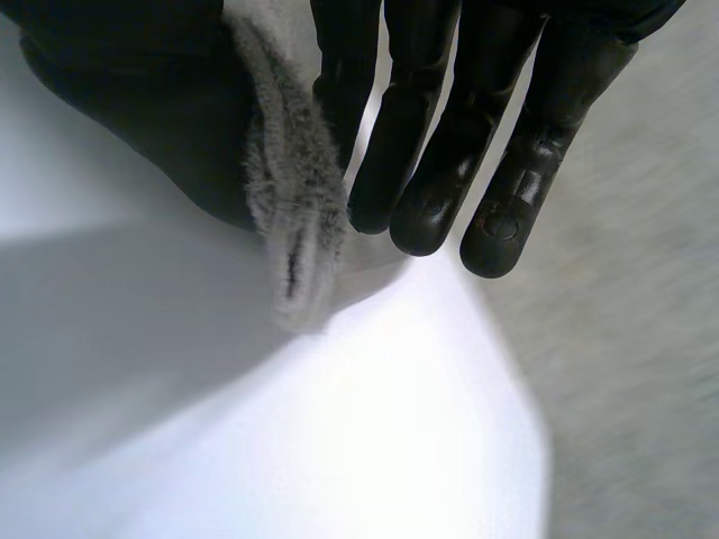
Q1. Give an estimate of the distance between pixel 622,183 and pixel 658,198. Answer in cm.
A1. 4.2 cm

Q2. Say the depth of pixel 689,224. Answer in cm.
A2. 51.1 cm

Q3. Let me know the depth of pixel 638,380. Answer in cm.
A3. 56.9 cm

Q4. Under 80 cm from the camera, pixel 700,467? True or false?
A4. True

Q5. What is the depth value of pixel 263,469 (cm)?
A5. 26.4 cm

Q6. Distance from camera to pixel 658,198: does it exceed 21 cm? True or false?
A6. True

